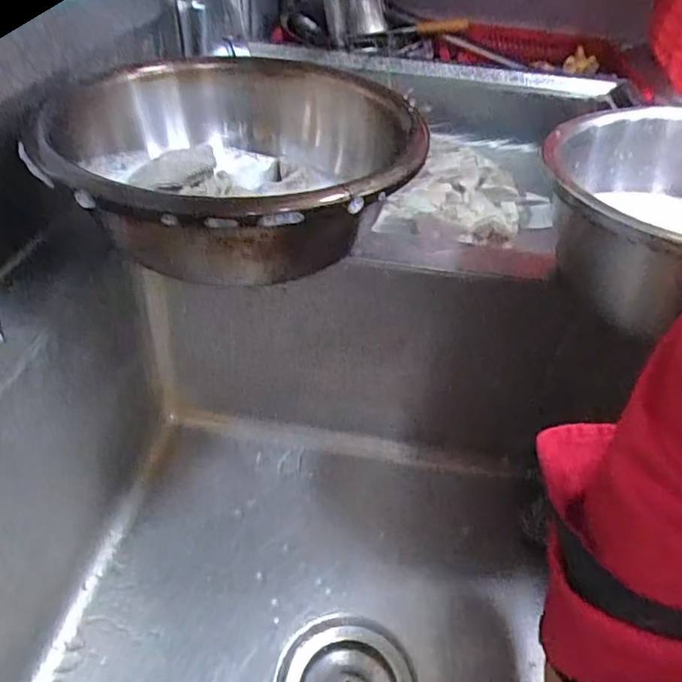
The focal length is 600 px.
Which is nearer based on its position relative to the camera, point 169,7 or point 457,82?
point 169,7

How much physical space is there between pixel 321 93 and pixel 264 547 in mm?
438

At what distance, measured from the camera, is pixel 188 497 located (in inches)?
24.40

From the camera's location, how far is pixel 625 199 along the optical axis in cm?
58.3

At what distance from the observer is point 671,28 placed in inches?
38.21

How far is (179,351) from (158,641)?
0.914 feet

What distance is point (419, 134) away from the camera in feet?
1.605

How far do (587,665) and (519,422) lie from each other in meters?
0.305

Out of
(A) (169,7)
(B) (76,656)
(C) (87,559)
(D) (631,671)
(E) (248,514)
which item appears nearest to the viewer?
(D) (631,671)

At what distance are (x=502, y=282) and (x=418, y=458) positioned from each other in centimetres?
22.9

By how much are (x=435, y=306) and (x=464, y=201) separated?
190 millimetres

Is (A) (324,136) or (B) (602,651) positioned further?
(A) (324,136)

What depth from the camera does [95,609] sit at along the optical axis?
0.518m

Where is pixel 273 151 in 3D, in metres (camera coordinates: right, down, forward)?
(-0.067, -0.189, 0.593)

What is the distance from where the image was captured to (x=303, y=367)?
0.629m

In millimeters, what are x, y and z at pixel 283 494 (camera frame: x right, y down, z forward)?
(-61, 163, 632)

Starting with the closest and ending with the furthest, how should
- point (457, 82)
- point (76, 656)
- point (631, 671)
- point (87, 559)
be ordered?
1. point (631, 671)
2. point (76, 656)
3. point (87, 559)
4. point (457, 82)

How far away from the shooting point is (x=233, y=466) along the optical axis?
0.654 metres

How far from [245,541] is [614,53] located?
146.5 cm

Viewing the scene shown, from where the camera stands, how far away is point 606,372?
56.7cm

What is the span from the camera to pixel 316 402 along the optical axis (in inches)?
25.57

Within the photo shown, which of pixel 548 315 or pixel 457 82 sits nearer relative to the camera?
pixel 548 315

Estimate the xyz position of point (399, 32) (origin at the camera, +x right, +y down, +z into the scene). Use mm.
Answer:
(116, -608, 1175)
